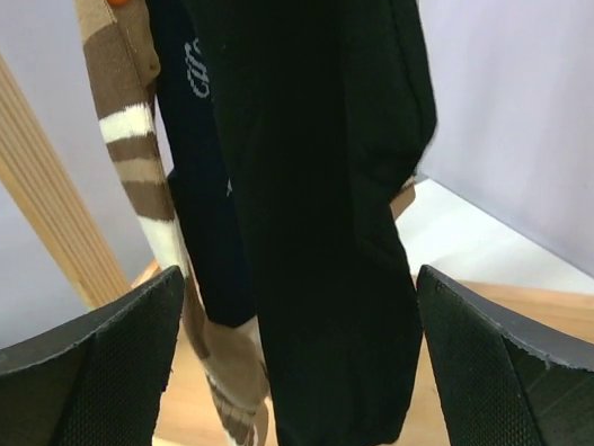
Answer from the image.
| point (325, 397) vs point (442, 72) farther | Point (442, 72) |
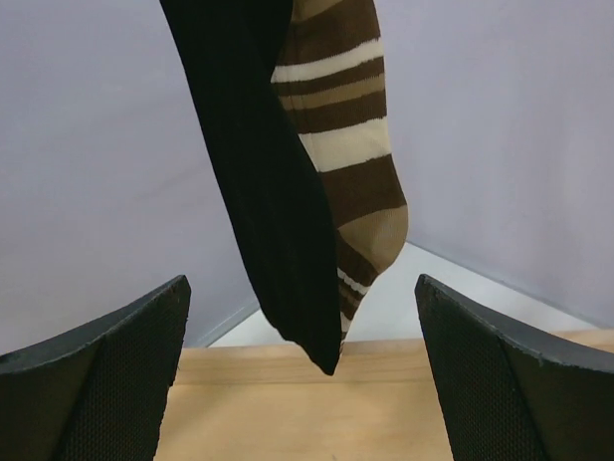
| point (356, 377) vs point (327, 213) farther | Point (356, 377) |
